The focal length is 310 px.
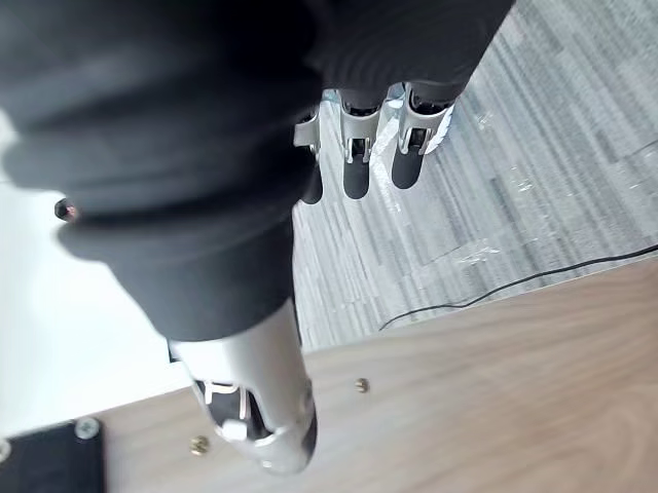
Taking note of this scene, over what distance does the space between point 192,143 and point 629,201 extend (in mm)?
756

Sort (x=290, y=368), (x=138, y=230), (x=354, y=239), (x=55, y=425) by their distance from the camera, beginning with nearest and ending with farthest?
(x=138, y=230), (x=290, y=368), (x=55, y=425), (x=354, y=239)

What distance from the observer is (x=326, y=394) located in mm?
185

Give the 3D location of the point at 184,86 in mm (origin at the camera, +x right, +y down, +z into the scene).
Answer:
(-18, -23, 41)

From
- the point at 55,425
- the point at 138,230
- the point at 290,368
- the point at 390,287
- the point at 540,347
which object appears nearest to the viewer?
the point at 138,230

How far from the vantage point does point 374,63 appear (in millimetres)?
69

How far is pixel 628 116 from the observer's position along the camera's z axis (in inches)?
20.71

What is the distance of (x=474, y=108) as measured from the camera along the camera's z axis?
2.603 feet

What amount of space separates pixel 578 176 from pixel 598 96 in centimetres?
14.3

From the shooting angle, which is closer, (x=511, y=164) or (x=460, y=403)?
(x=460, y=403)

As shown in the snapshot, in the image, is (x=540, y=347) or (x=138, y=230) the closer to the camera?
(x=138, y=230)

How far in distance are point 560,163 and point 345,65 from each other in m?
0.76

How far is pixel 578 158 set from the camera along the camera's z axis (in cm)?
60.3

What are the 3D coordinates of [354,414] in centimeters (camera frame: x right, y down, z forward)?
(1.9, 9.3, 18.3)

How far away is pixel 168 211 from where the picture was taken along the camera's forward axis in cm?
4.8

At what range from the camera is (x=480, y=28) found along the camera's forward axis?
0.07m

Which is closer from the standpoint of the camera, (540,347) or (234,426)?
(234,426)

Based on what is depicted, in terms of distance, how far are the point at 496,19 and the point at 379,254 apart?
3.854 feet

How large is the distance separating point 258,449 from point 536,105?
0.84 m

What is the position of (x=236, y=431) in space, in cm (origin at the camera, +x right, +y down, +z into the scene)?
(-1.8, 3.8, 6.8)

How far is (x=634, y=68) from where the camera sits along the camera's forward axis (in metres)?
0.51

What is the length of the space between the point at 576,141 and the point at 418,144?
0.65 m

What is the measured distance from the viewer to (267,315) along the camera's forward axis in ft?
0.20
